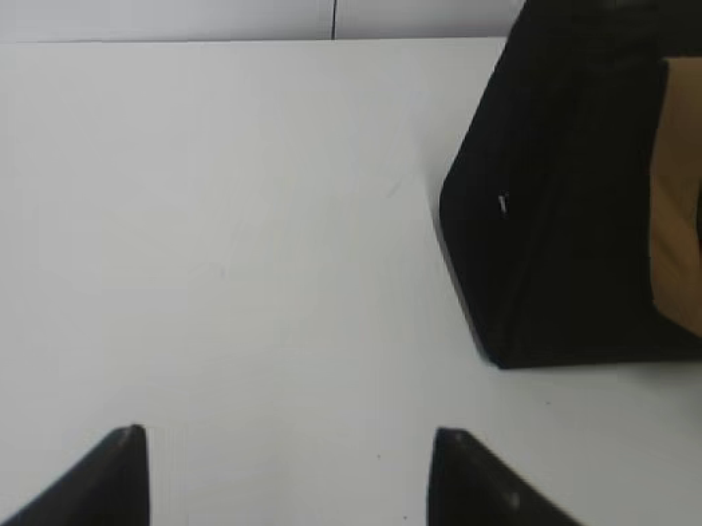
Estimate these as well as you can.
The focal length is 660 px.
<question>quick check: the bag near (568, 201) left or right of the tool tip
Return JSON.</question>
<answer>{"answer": "right"}</answer>
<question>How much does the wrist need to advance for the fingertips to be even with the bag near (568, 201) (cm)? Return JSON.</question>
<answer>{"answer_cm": 21.8}</answer>
